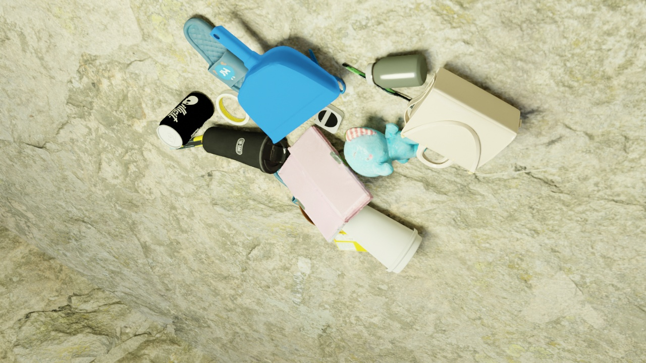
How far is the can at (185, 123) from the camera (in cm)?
116.2
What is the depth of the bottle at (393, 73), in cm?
88.5
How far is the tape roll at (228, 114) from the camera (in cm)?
115.9
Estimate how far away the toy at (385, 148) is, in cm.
101.7
